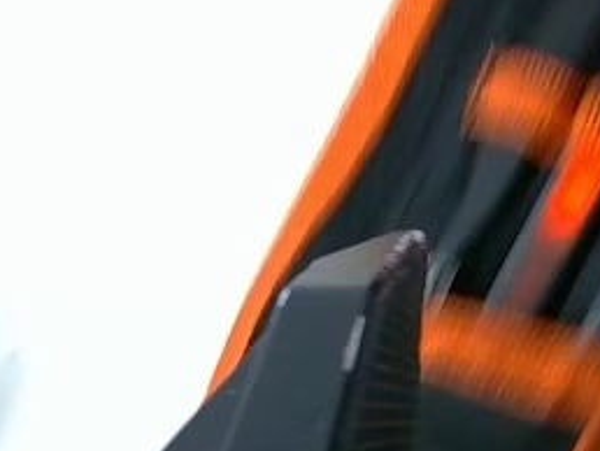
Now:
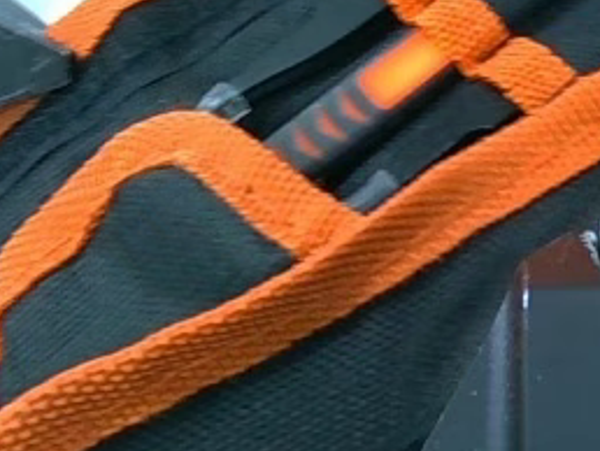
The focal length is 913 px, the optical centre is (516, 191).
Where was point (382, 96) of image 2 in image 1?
[568, 243]
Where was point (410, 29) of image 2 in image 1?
[562, 168]
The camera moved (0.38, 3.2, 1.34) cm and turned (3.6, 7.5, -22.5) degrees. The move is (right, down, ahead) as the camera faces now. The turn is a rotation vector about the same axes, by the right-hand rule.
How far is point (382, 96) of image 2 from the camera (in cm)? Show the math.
Match in image 1: (568, 243)
Lens distortion: small
Without the rotation = (568, 243) rotated by (-3.6, -7.5, 22.5) degrees = (416, 292)
Shift in y = 292 - 96 = 196 px
Pixels from centre = 292 - 191 = 101 px
Depth = (focal length * move down - pixels from centre * move ahead) / shift = (913 * 3.2 - 101 * 1.34) / 196 = (2921.6 - 135.34) / 196 = 2786.26 / 196 = 14.2 cm
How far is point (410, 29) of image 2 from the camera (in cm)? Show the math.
Match in image 1: (562, 168)
Lens distortion: small
Without the rotation = (562, 168) rotated by (-3.6, -7.5, 22.5) degrees = (439, 220)
Shift in y = 220 - 29 = 191 px
Pixels from centre = 220 - 191 = 29 px
Depth = (focal length * move down - pixels from centre * move ahead) / shift = (913 * 3.2 - 29 * 1.34) / 191 = (2921.6 - 38.86) / 191 = 2882.74 / 191 = 15.1 cm
